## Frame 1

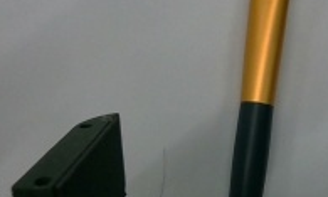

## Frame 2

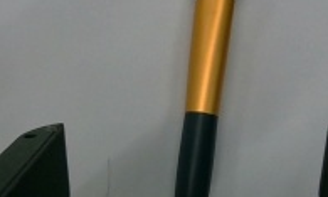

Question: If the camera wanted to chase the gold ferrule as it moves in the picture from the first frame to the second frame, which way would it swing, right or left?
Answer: left

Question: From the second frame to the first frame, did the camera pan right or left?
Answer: left

